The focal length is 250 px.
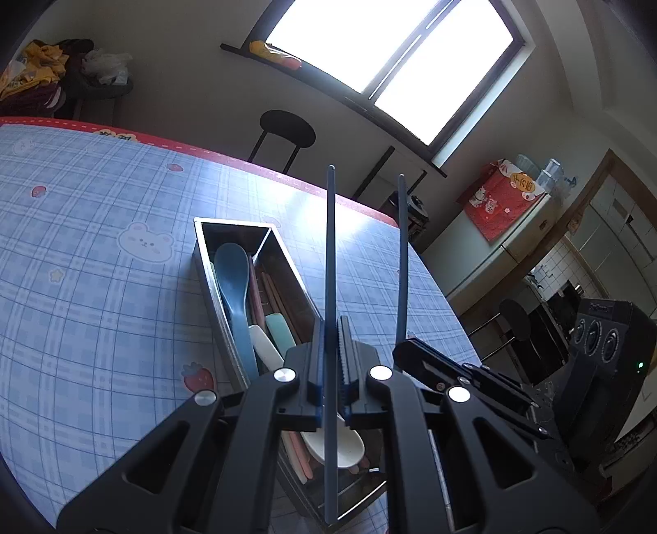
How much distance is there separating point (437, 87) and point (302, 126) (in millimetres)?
1012

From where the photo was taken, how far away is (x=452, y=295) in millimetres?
1649

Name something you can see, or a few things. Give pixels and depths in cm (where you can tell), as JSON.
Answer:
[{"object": "long steel utensil tray", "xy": [203, 263], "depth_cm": 19.4}, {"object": "blue chopstick", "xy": [330, 246]}, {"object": "blue spoon", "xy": [230, 270], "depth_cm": 23.7}]

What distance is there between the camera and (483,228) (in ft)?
4.966

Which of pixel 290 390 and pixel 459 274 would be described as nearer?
pixel 290 390

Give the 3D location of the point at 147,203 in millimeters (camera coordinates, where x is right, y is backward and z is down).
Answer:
(-221, -245, -74)

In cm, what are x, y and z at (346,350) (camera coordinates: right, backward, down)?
(0.7, -9.5, 3.4)

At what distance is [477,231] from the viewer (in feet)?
5.129

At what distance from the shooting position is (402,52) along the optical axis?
977 mm

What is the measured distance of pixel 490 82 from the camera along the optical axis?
1171 mm

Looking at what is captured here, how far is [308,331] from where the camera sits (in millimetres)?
229

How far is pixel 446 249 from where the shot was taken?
1766mm

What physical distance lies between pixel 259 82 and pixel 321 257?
95.8 centimetres

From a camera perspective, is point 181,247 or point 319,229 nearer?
point 181,247

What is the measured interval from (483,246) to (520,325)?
687 mm

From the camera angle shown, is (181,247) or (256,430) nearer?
(256,430)

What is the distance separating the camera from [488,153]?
1.500 metres

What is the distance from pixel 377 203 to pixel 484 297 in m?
1.245
